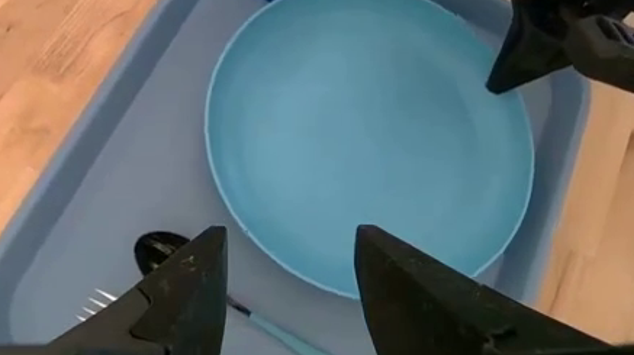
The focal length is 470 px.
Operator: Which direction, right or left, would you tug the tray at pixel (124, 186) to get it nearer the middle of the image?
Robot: right
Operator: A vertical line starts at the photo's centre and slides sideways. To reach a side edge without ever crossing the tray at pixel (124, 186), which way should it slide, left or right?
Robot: right
